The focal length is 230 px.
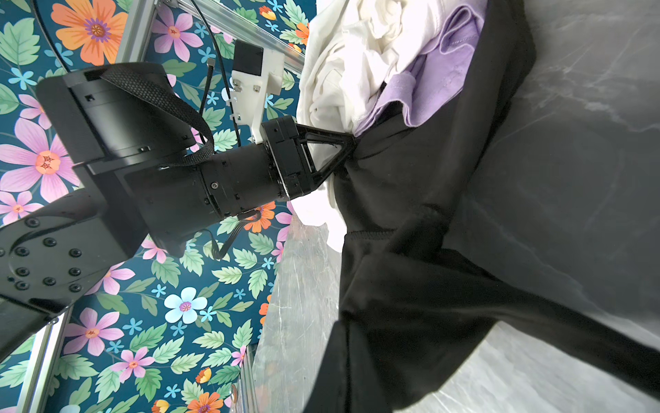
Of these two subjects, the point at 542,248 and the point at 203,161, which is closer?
the point at 542,248

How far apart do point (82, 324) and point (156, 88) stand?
617 mm

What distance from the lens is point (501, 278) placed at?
162mm

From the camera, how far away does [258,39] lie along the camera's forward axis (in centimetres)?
54.4

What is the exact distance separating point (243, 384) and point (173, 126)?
2.186ft

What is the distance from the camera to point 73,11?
0.423 m

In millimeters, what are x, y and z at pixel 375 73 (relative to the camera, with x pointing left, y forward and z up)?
(-28, 212, 108)

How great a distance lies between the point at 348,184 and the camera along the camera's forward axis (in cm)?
25.9

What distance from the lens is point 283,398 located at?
0.400 metres

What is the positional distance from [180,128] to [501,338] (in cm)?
26.9

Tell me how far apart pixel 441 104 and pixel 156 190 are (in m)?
0.232

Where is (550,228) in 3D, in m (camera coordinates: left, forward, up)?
(-0.129, 0.145, -0.017)

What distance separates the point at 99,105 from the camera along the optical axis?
151 mm

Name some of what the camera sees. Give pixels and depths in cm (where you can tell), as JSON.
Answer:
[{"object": "small lilac cloth", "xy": [449, 60], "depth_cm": 18.7}, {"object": "black cloth", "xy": [428, 286]}]

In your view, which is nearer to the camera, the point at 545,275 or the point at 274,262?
the point at 545,275

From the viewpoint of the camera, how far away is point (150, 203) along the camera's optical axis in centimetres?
17.4

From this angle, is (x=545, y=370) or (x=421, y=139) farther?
(x=421, y=139)

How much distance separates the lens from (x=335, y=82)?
0.267 m
